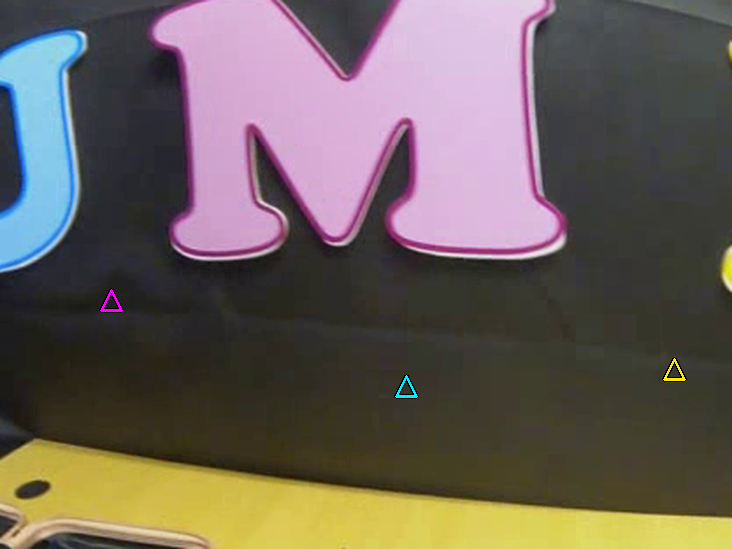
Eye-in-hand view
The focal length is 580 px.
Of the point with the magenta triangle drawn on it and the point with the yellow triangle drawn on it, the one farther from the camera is the point with the magenta triangle drawn on it.
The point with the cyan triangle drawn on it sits 0.57 m from the camera.
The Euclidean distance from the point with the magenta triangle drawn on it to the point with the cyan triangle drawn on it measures 0.35 m.
